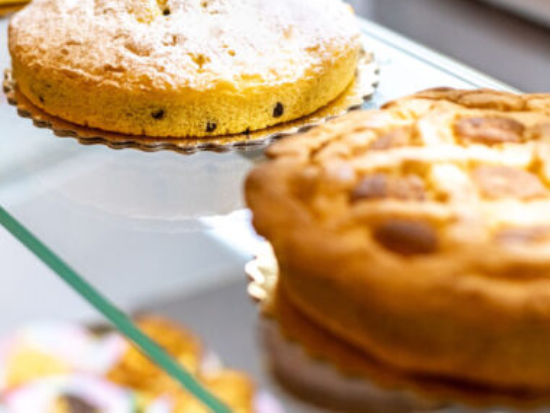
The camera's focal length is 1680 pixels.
the golden paper doily at (200, 144) depth value (meters): 0.97
measured depth of the round sponge cake at (183, 49) (meters): 0.99
the spot at (52, 241) distance from lens (meters): 0.90
nearer of the spot at (330, 177) and the spot at (91, 107): spot at (330, 177)
the spot at (222, 73) observed depth (meters): 0.97
